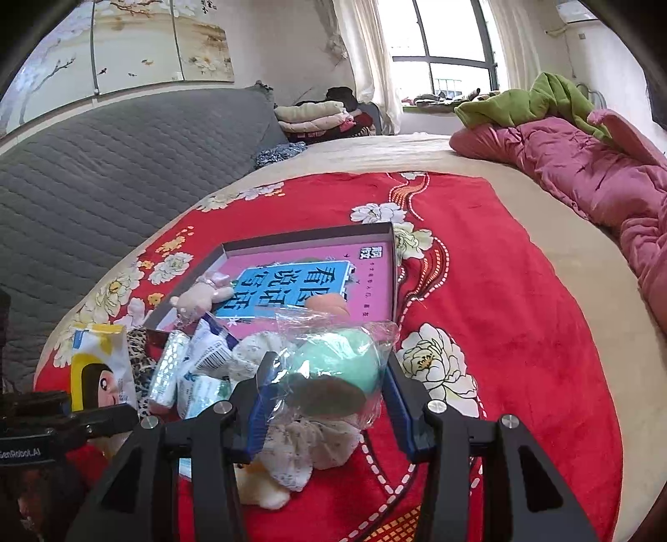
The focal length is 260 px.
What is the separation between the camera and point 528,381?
6.13 inches

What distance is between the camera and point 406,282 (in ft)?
0.932

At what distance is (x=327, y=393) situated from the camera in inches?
3.92

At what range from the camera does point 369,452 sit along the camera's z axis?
0.150m

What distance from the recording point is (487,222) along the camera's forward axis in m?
0.361

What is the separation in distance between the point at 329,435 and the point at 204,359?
0.368 ft

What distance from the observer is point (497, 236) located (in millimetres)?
323

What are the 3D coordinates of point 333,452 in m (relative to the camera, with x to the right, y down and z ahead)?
(0.002, 0.107, 0.147)

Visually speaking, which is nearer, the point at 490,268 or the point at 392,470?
the point at 392,470

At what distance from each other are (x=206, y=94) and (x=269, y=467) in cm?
151.4

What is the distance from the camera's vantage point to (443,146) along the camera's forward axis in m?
1.013

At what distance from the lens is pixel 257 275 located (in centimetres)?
36.5

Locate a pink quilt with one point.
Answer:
[584, 175]

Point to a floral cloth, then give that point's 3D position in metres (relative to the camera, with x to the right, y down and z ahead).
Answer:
(292,450), at (-0.022, 0.091, 0.125)

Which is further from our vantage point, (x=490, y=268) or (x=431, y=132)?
(x=431, y=132)

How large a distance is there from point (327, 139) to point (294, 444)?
1931 millimetres

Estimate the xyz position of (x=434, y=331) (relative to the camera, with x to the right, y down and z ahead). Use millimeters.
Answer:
(89, 34, 205)

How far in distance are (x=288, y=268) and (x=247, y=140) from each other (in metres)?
1.260

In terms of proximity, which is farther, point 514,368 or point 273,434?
point 514,368
